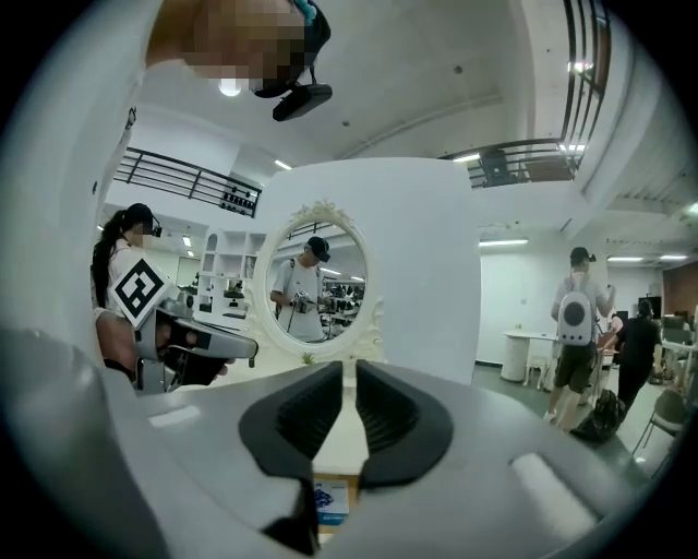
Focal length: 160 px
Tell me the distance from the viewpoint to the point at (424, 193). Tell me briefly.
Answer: Estimated at 0.91 metres.
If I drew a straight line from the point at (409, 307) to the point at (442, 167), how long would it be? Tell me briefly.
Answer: I get 0.92 metres.
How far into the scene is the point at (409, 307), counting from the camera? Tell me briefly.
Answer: Looks like 0.85 metres.
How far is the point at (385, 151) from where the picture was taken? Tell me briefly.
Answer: 4.02 metres, roughly.
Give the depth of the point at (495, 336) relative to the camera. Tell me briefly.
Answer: 2.25 metres from the camera.
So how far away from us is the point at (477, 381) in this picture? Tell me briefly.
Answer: Roughly 1.91 metres.
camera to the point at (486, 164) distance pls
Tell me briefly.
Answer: Approximately 1.87 metres.
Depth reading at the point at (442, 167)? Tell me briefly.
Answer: It's 0.87 metres away.
